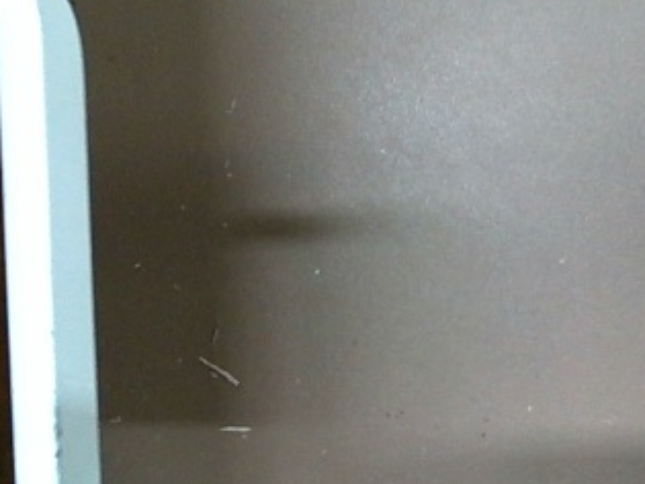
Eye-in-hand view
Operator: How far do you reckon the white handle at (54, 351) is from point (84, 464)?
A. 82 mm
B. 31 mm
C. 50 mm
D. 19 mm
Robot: D
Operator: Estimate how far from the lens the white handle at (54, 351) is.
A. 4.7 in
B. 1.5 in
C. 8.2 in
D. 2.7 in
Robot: A
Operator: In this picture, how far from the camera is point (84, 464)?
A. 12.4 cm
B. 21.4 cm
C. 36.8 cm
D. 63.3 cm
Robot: A
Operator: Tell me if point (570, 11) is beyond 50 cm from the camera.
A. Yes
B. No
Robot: B
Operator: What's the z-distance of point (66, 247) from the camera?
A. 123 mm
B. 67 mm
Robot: A
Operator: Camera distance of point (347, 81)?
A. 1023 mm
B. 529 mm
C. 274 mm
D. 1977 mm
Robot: C
